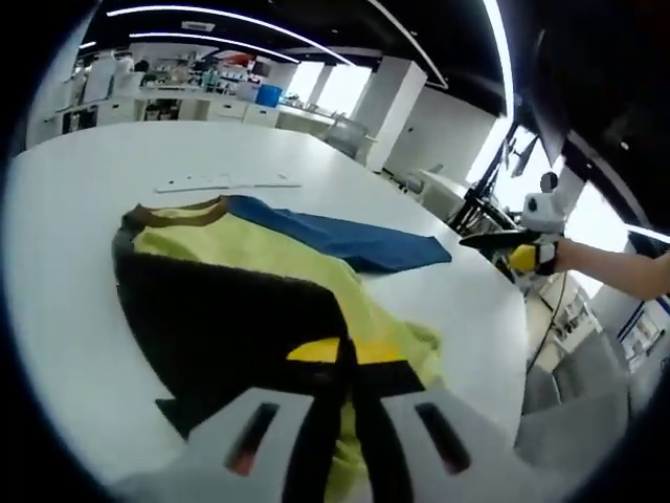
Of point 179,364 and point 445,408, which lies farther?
point 179,364

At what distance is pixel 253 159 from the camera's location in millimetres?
464

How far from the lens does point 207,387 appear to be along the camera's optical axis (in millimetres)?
102

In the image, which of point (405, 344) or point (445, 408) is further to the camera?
point (405, 344)

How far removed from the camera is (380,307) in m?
0.240

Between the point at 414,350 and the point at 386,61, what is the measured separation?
5087 mm

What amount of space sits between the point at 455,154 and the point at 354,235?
484.0 centimetres

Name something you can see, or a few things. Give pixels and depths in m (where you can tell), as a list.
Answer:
- thin white template strip [225, 186]: 0.323 m
- garment [274, 260]: 0.230 m
- white table [73, 221]

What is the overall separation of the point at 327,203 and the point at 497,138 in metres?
4.913

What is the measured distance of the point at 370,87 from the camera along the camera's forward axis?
3738mm

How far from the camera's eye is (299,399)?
0.181 ft

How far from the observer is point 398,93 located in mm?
3445

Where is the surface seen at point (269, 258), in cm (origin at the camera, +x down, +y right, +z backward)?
(1.5, -8.1, -22.9)

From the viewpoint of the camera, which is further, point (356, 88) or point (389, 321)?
point (356, 88)

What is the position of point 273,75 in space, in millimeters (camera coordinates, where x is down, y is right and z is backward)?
(-5614, -2347, -5491)

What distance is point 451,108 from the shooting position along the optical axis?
384.3cm

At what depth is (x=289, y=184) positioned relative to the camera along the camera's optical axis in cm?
42.2

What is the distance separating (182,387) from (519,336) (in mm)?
520
